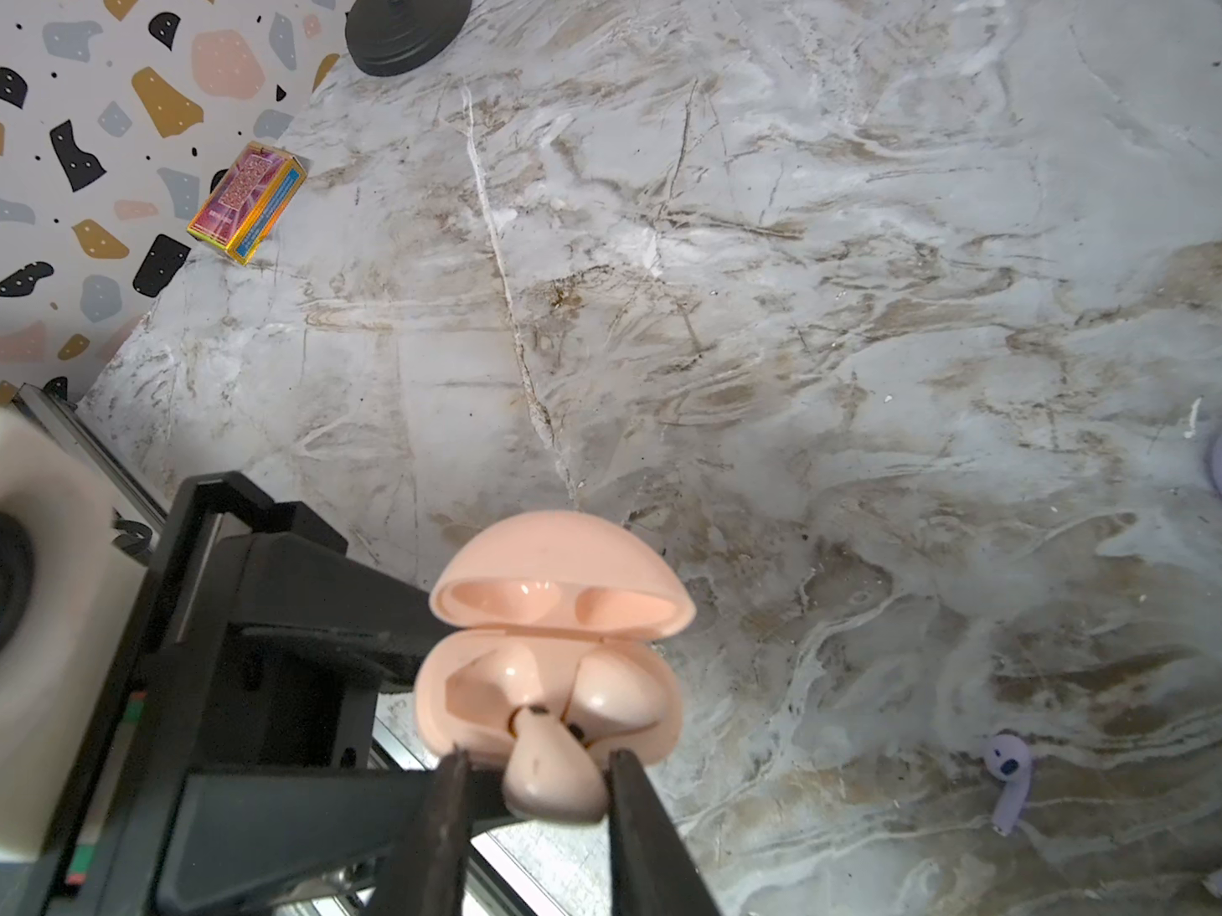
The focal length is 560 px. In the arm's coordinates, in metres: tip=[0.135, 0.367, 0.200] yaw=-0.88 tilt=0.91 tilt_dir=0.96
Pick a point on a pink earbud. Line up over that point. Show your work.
Pink earbud: pixel (551, 778)
Going straight down, the gripper lands at: (532, 782)
Error right in the image ≈ 0.006 m
Error up in the image ≈ 0.001 m
Image right, in the arm's axes = (cos(yaw), sin(yaw)) = (cos(-0.88), sin(-0.88)) = (0.637, -0.771)
Image up, in the arm's axes = (-sin(yaw), cos(yaw)) = (0.771, 0.637)
Move = error right · image right + error up · image up = 0.006 · (0.637, -0.771) + 0.001 · (0.771, 0.637) = (0.005, -0.004) m
New position = tip + move = (0.135, 0.367) + (0.005, -0.004) = (0.140, 0.363) m
Distance to move = √(0.005² + (-0.004)²) = 0.006 m
Lined up before the move (within 0.02 m)? 0.006 < 0.02, so yes
